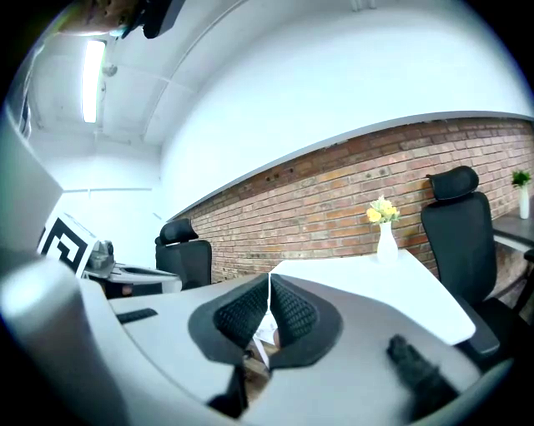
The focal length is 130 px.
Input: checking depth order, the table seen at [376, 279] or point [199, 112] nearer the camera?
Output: The table seen at [376, 279], it seems.
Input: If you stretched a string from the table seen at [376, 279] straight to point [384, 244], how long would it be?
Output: It's about 0.179 meters.
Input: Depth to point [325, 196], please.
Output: The camera is 0.743 meters from point [325, 196].
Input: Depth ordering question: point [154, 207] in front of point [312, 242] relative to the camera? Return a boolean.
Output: false
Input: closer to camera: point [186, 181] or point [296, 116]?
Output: Point [296, 116] is closest.
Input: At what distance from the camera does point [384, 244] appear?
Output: I'd estimate 0.466 meters.
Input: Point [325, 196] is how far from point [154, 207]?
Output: approx 2.953 meters
